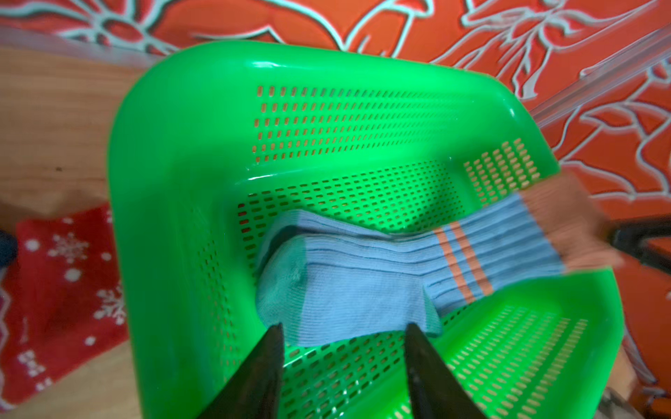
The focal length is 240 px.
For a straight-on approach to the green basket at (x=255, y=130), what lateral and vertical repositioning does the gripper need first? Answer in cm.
5.7 cm to the left; 5.7 cm up.
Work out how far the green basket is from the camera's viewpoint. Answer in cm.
16.1 cm.
